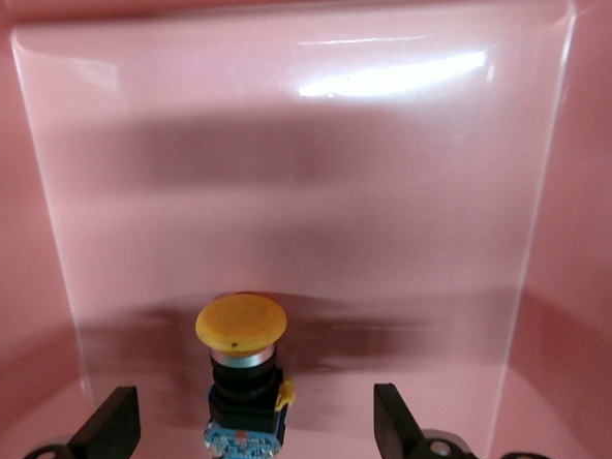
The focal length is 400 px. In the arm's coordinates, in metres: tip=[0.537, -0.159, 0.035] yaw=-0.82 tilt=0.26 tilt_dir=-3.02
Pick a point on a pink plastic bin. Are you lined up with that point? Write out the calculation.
Pink plastic bin: at (390, 167)
Going straight down, the gripper lands at: (264, 371)
Gap right in the picture ≈ 0.051 m
Gap up in the picture ≈ 0.088 m
Picture right, in the arm's axes = (cos(yaw), sin(yaw)) = (cos(-0.82), sin(-0.82)) = (0.682, -0.731)
Picture up, in the arm's axes = (-sin(yaw), cos(yaw)) = (0.731, 0.682)
Move = gap right · picture right + gap up · picture up = 0.051 · (0.682, -0.731) + 0.088 · (0.731, 0.682) = (0.099, 0.023) m
Goal = tip + move = (0.537, -0.159) + (0.099, 0.023) = (0.636, -0.136) m
Length of the move = √(0.099² + 0.023²) = 0.102 m
Lined up (within 0.02 m)? 0.102 ≥ 0.02, so no
